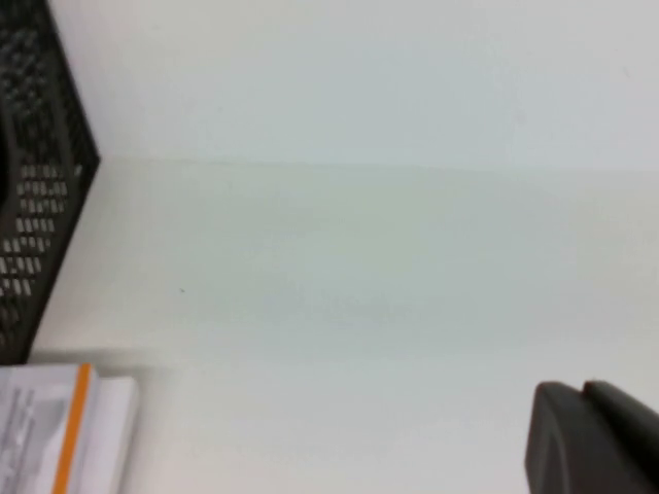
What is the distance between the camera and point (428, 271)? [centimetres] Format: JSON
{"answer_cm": 50.9}
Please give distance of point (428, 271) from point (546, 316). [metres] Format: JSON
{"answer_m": 0.096}
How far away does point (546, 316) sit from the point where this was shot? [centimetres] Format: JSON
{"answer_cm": 48.4}
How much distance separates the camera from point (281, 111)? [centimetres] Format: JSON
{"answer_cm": 55.0}
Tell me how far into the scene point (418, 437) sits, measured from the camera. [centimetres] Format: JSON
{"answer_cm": 41.6}
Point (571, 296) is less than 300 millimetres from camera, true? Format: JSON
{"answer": false}
